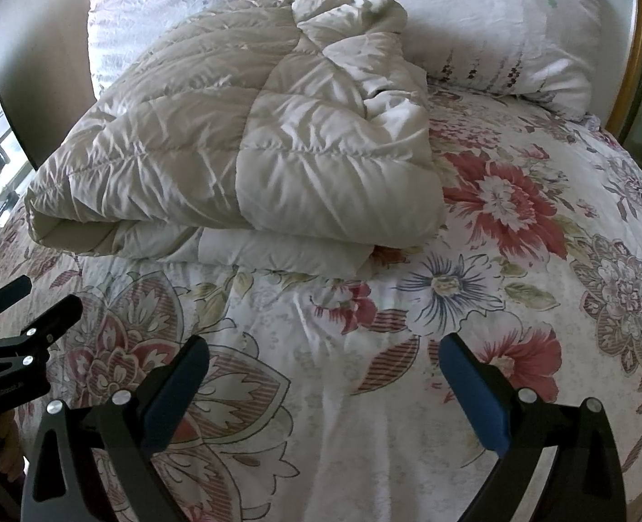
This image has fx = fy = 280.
The spot at column 315, row 440 is how far from the camera? No need to be exact.
=> 10 cm
Point to a folded cream quilt.
=> column 235, row 155
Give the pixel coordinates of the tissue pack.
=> There isn't a tissue pack in this view.
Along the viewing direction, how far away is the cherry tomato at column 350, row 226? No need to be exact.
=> There isn't a cherry tomato in this view.
How far are the spot at column 313, row 315 and the spot at column 201, row 73 from each other? No need to be exact.
=> 14 cm
